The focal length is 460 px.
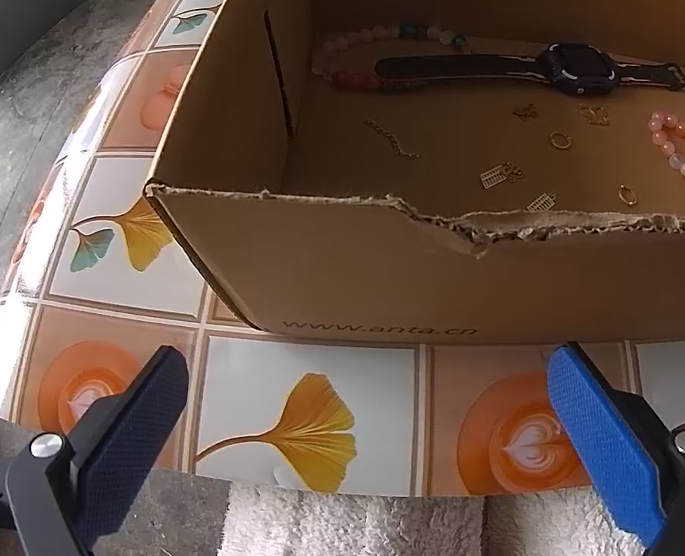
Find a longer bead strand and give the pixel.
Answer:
(358, 58)

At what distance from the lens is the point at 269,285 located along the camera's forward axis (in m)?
0.145

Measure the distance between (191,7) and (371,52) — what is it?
0.165 m

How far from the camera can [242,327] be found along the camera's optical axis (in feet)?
0.673

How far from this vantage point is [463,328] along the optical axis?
0.172 meters

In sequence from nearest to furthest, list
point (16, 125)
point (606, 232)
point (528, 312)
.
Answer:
point (606, 232)
point (528, 312)
point (16, 125)

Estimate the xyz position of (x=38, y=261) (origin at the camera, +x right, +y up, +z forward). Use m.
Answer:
(-0.176, 0.005, 0.225)

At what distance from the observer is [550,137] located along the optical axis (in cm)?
23.6

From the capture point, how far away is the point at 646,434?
0.069 meters

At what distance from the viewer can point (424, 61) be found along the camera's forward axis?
0.252 m

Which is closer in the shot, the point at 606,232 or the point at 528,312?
the point at 606,232

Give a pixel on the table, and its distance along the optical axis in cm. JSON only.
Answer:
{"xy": [367, 423], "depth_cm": 18.6}

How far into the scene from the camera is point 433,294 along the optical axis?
0.454 ft

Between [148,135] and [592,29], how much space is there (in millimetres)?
305

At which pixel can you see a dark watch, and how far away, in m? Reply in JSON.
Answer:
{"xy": [577, 70], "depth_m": 0.241}

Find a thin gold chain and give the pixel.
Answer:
(393,139)

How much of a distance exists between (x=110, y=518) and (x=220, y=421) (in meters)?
0.122

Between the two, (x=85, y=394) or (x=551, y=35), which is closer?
(x=85, y=394)

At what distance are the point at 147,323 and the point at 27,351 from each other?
0.253 ft

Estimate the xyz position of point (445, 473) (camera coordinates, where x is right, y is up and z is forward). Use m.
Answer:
(0.041, -0.082, 0.175)

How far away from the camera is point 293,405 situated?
0.191 m

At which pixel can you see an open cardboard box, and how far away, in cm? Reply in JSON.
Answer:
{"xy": [517, 288], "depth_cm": 12.8}
